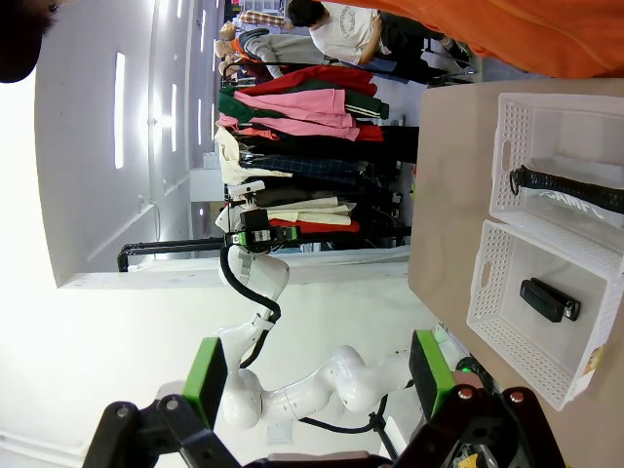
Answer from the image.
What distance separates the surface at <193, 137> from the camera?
I'd say 6363 millimetres.

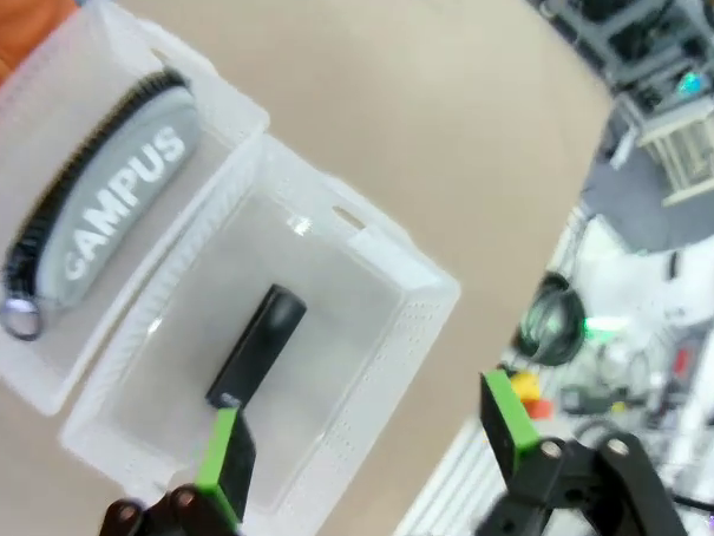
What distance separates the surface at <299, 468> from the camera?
I'd say 372 millimetres.

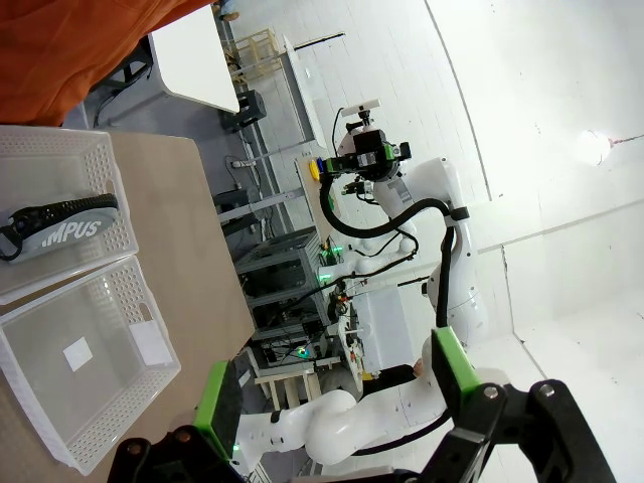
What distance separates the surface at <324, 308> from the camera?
I'd say 2571 millimetres.

